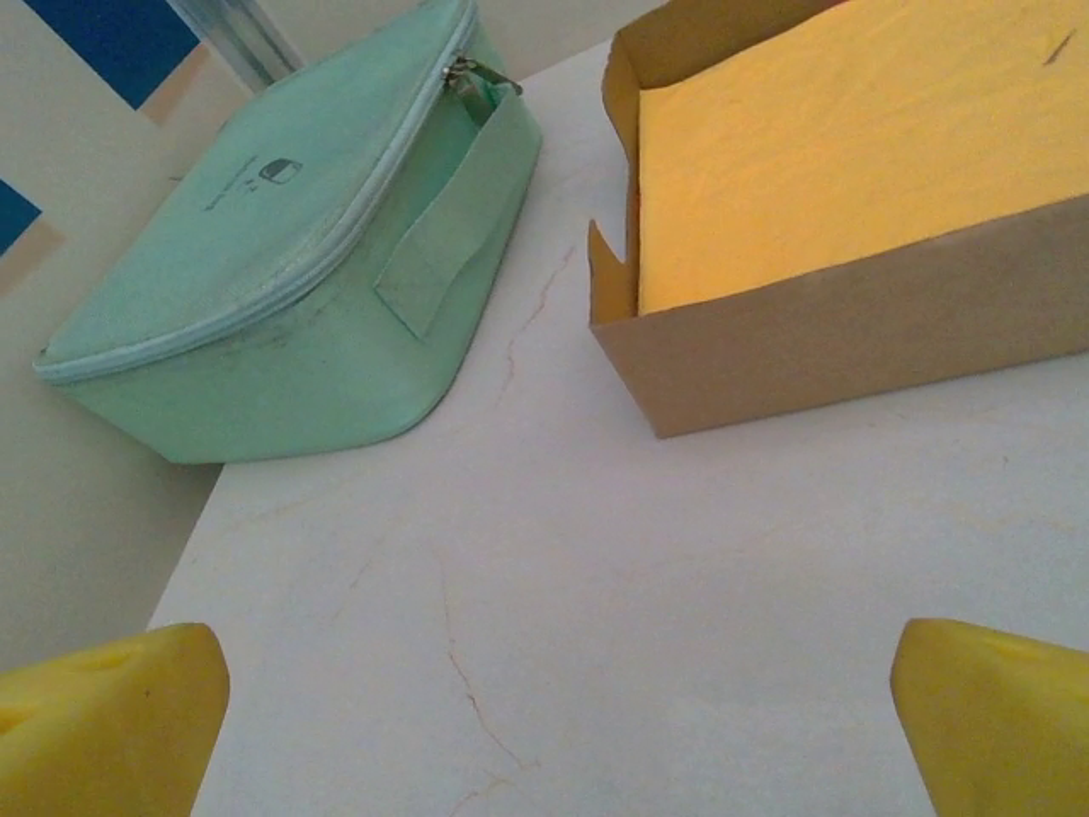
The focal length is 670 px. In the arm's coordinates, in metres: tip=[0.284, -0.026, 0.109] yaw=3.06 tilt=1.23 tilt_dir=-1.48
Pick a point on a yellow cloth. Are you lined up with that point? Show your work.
Yellow cloth: at (894, 123)
Where the gripper would land if lowered vertically: (736, 803)
Gap right in the image ~ 0.106 m
Gap up in the image ~ 0.202 m
Image right, in the arm's axes = (cos(yaw), sin(yaw)) = (cos(3.06), sin(3.06)) = (-0.997, 0.082)
Image up, in the arm's axes = (-sin(yaw), cos(yaw)) = (-0.082, -0.997)
Move = gap right * image right + gap up * image up = 0.106 * (-0.997, 0.082) + 0.202 * (-0.082, -0.997) = (-0.122, -0.193) m
New position = tip + move = (0.284, -0.026) + (-0.122, -0.193) = (0.162, -0.219) m
Length of the move = sqrt((-0.122)**2 + (-0.193)**2) = 0.228 m
Lined up (within 0.02 m)? 0.228 >= 0.02, so no
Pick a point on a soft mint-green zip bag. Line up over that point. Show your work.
Soft mint-green zip bag: at (293, 307)
Where the gripper would land if lowered vertically: (736, 803)
Gap right in the image ~ -0.119 m
Gap up in the image ~ 0.164 m
Image right, in the arm's axes = (cos(yaw), sin(yaw)) = (cos(3.06), sin(3.06)) = (-0.997, 0.082)
Image up, in the arm's axes = (-sin(yaw), cos(yaw)) = (-0.082, -0.997)
Move = gap right * image right + gap up * image up = -0.119 * (-0.997, 0.082) + 0.164 * (-0.082, -0.997) = (0.105, -0.173) m
New position = tip + move = (0.284, -0.026) + (0.105, -0.173) = (0.389, -0.199) m
Length of the move = sqrt(0.105**2 + (-0.173)**2) = 0.202 m
Already lined up (within 0.02 m)? 0.202 >= 0.02, so no
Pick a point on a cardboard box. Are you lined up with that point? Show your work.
Cardboard box: at (984, 297)
Where the gripper would land if lowered vertically: (736, 803)
Gap right in the image ~ 0.093 m
Gap up in the image ~ 0.098 m
Image right, in the arm's axes = (cos(yaw), sin(yaw)) = (cos(3.06), sin(3.06)) = (-0.997, 0.082)
Image up, in the arm's axes = (-sin(yaw), cos(yaw)) = (-0.082, -0.997)
Move = gap right * image right + gap up * image up = 0.093 * (-0.997, 0.082) + 0.098 * (-0.082, -0.997) = (-0.101, -0.090) m
New position = tip + move = (0.284, -0.026) + (-0.101, -0.090) = (0.183, -0.116) m
Length of the move = sqrt((-0.101)**2 + (-0.090)**2) = 0.135 m
Lined up (within 0.02 m)? 0.135 >= 0.02, so no
